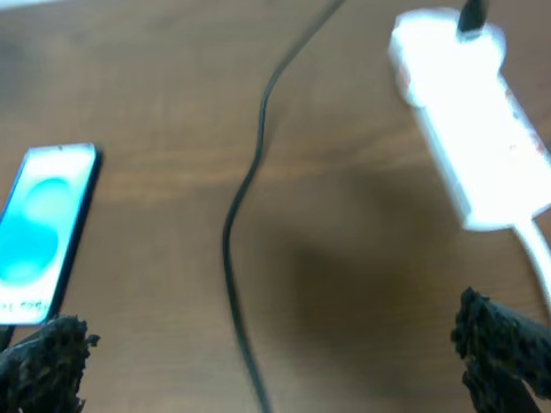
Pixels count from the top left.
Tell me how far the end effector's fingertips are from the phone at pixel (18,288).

0.257m

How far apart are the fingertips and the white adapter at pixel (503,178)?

0.243m

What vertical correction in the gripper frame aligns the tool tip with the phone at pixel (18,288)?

down by 0.101m

